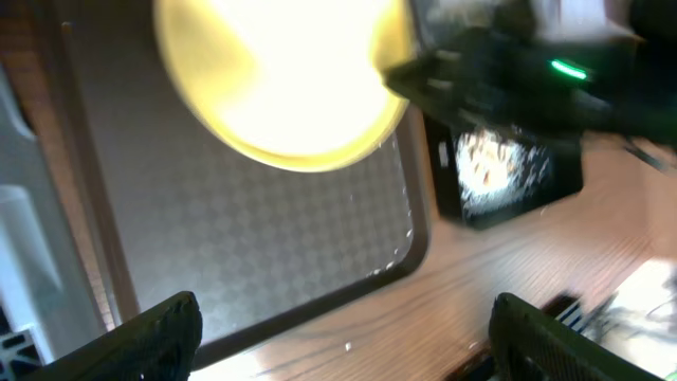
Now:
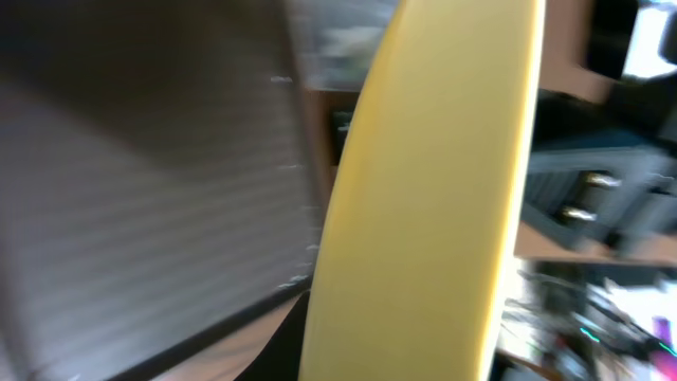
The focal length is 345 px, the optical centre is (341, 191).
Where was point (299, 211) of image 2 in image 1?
[395, 193]
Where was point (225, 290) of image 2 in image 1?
[314, 271]
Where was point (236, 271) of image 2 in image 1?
[325, 253]
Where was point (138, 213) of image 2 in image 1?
[232, 187]
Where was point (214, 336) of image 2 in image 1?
[301, 316]
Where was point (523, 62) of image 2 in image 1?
moved
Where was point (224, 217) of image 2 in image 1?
[315, 196]
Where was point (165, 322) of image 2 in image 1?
[255, 296]
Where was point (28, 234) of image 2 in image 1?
[139, 202]
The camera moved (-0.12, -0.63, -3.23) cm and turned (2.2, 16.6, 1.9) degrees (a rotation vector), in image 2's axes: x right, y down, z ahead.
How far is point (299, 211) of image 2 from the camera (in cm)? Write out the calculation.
Match in image 1: (395, 193)
Lens distortion: small
Corrected for the turn = (395, 193) rotated by (-2.2, -16.6, -1.9) degrees = (295, 206)
Shift in y = 206 - 211 = -5 px, too small to triangulate
Depth: about 40.9 cm
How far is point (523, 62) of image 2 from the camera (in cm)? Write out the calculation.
Match in image 1: it moved, so can't triangulate
Depth: about 6.6 cm
